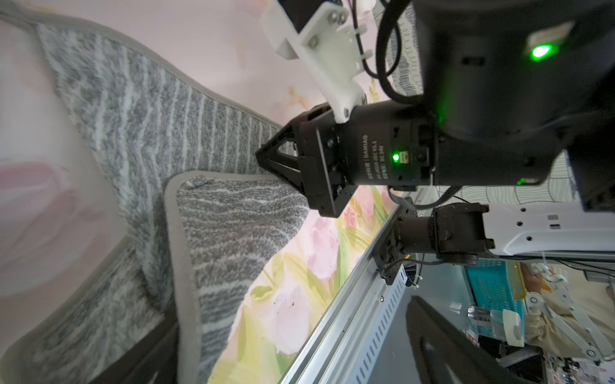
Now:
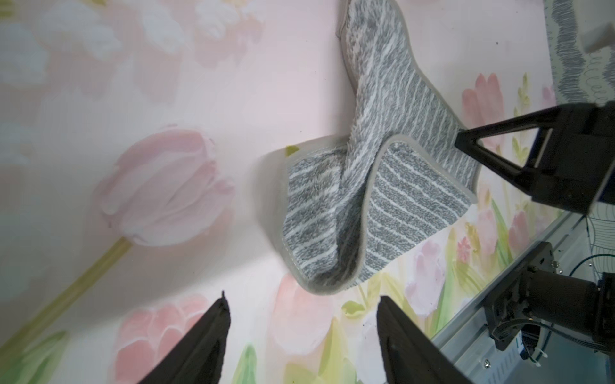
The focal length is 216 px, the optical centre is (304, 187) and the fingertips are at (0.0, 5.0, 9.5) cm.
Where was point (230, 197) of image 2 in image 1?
[101, 222]
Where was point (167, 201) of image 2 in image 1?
[11, 244]
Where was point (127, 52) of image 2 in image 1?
out of view
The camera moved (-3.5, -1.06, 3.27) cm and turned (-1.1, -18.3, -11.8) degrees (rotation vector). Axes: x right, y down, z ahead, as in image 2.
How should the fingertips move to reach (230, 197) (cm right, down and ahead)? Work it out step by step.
In image 1: (101, 222)
Lens distortion: small
With the camera's turn undone = (101, 222) rotated by (1.1, 18.3, 11.8) degrees = (202, 184)
Shift in x = 202 - 230 = -28 px
Pixels from centre = 202 - 304 = -102 px
Depth = (focal length * move right - pixels from centre * move ahead) / shift = (216 * (-3.5) - (-102) * 3.27) / (-28) = (-756 - (-333.54)) / (-28) = -422.46 / (-28) = 15.1 cm
Right of the camera = (x - centre x) * depth / focal length = (230 - 304) * 15.1 / 216 = -5.2 cm
Down from the camera = (y - centre y) * depth / focal length = (197 - 187) * 15.1 / 216 = 0.7 cm
Offset = (right, down, depth) - fingertips = (-5.2, 0.7, 15.1) - (0.0, 5.0, 9.5) = (-5.2, -4.3, 5.6) cm
Between the fingers? no
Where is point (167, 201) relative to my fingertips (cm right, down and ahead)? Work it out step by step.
In image 1: (11, 244)
Lens distortion: small
With the camera's turn undone = (11, 244) rotated by (1.1, 18.3, 11.8) degrees = (148, 186)
Shift in x = 148 - 167 = -19 px
Pixels from centre = 148 - 304 = -156 px
Depth = (focal length * move right - pixels from centre * move ahead) / shift = (216 * (-3.5) - (-156) * 3.27) / (-19) = (-756 - (-510.12)) / (-19) = -245.88 / (-19) = 12.9 cm
Right of the camera = (x - centre x) * depth / focal length = (167 - 304) * 12.9 / 216 = -8.2 cm
Down from the camera = (y - centre y) * depth / focal length = (201 - 187) * 12.9 / 216 = 0.8 cm
Offset = (right, down, depth) - fingertips = (-8.2, 0.8, 12.9) - (0.0, 5.0, 9.5) = (-8.2, -4.2, 3.4) cm
Between the fingers? no
